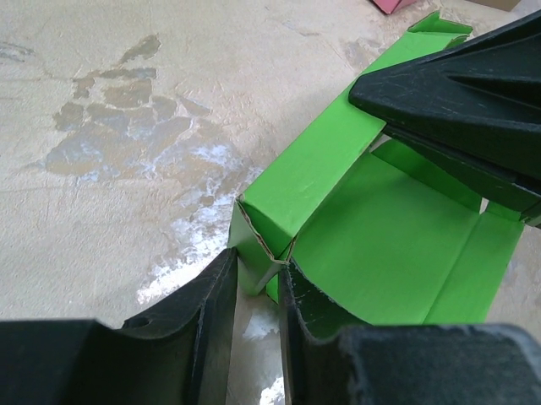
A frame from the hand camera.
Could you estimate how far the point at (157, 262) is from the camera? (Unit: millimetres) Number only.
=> 168
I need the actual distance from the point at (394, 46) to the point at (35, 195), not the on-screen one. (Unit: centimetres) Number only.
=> 19.1
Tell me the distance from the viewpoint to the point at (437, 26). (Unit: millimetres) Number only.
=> 169
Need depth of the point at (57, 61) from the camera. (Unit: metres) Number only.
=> 0.195
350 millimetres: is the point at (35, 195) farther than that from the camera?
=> No.
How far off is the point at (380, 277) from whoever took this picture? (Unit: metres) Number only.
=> 0.185
